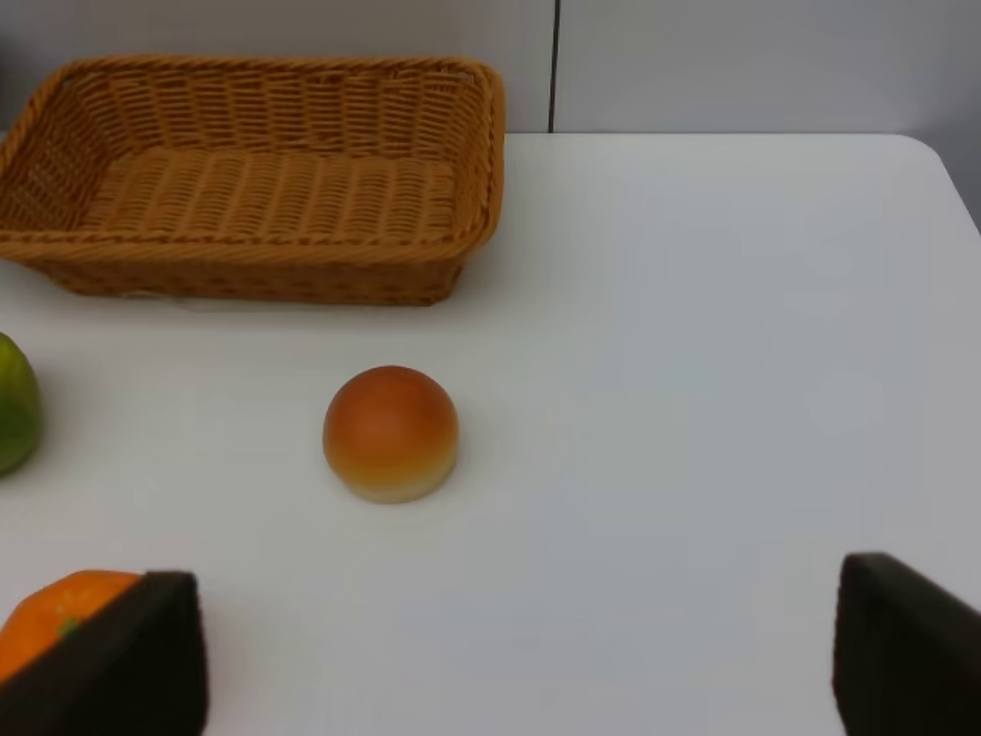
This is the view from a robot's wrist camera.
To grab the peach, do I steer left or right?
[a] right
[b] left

[b]

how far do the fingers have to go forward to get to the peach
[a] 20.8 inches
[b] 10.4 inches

[b]

